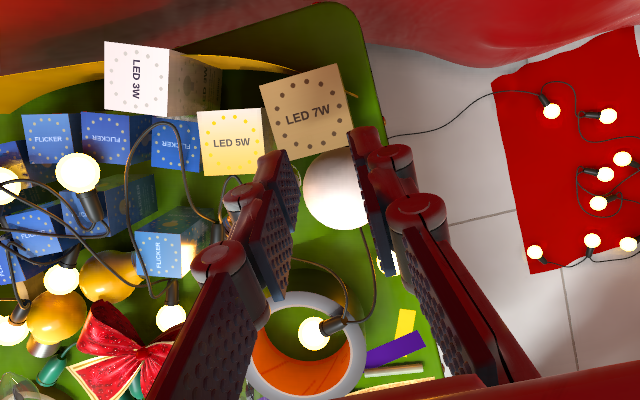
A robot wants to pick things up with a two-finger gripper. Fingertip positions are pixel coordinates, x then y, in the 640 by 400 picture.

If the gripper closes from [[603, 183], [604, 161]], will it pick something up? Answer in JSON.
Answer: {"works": true}

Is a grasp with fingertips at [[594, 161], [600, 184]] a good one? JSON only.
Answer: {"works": true}

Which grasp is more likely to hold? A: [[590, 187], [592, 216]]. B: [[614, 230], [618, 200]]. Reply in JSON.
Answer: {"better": "A", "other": "misses"}

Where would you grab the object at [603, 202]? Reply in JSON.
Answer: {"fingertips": [[593, 190], [608, 207]]}

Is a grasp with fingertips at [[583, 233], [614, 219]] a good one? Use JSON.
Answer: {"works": false, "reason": "slips"}

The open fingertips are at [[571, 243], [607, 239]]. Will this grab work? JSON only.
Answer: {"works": true}

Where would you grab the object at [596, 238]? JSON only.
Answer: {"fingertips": [[573, 233], [604, 252]]}

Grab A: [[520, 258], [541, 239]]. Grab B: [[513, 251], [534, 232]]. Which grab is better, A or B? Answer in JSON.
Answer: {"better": "A", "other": "misses"}

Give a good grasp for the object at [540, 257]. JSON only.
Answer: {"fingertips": [[522, 265], [550, 246]]}

